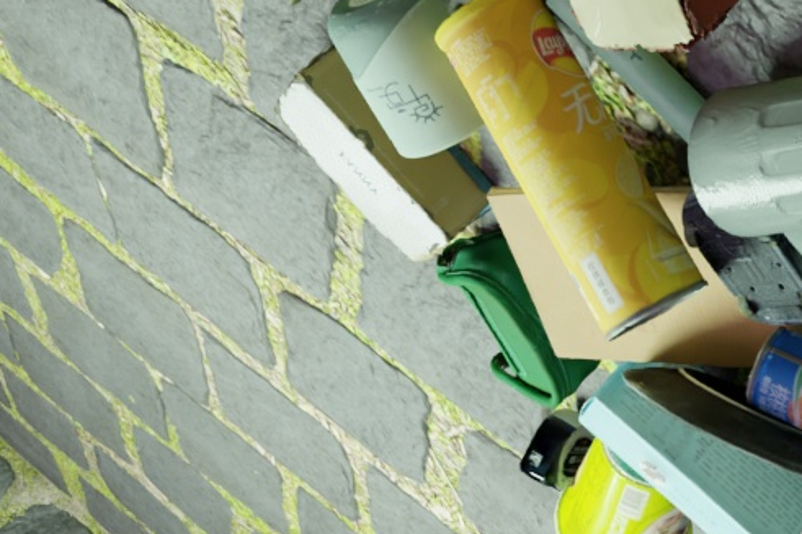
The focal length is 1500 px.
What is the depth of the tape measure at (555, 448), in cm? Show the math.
Edges: (575, 410), (539, 482)
True size ≈ 6.6 cm
Size in pixels = √((575 - 539)² + (482 - 410)²) = 80 px
Distance = focal length · true size / size in pixels = 1500 · 6.6 / 80 = 123.8 cm
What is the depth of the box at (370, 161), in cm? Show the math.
Edges: (295, 75), (465, 232)
True size ≈ 17.2 cm
Size in pixels = √((465 - 295)² + (232 - 75)²) = 231 px
Distance = focal length · true size / size in pixels = 1500 · 17.2 / 231 = 111.7 cm
